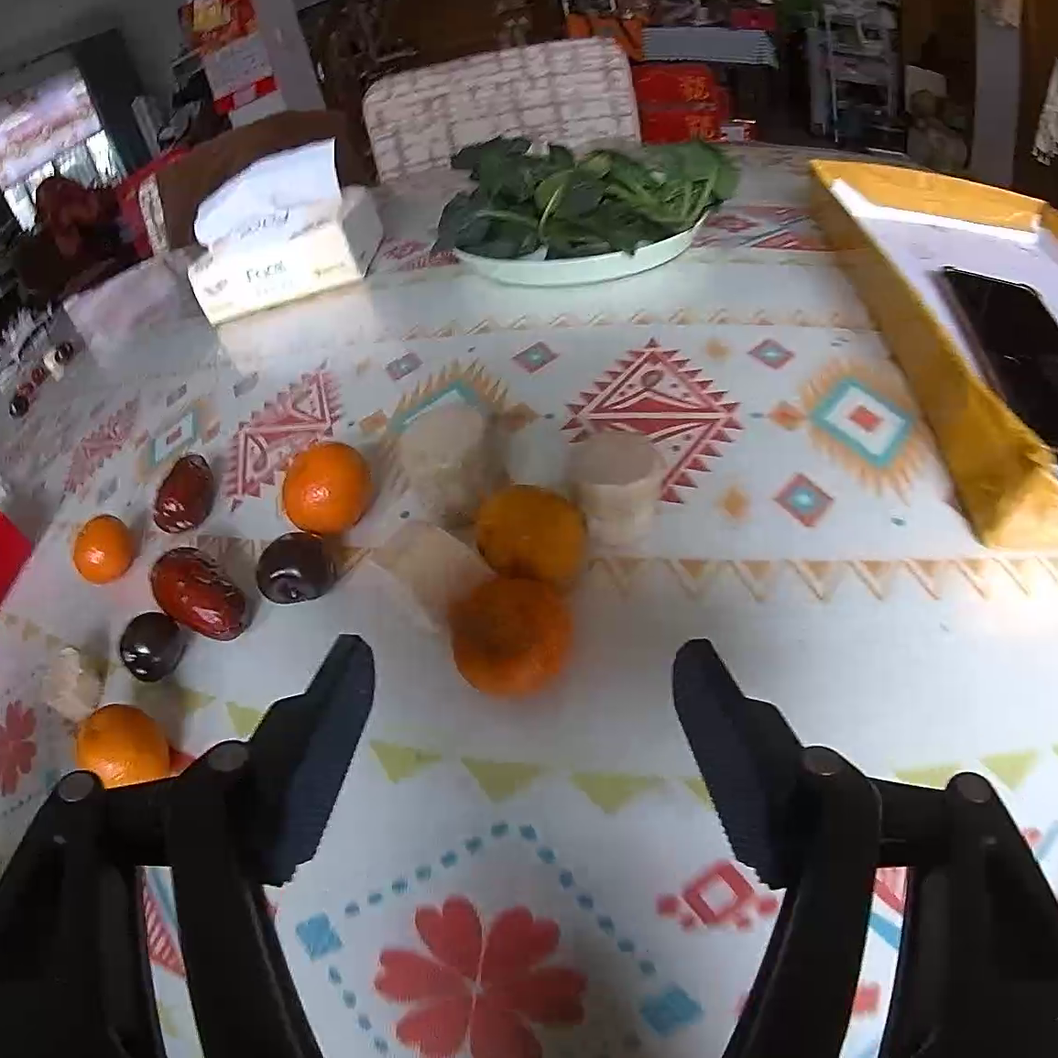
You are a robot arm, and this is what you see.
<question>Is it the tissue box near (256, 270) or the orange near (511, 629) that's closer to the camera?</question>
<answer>The orange.</answer>
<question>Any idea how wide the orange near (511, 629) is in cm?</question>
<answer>3.1 centimeters.</answer>
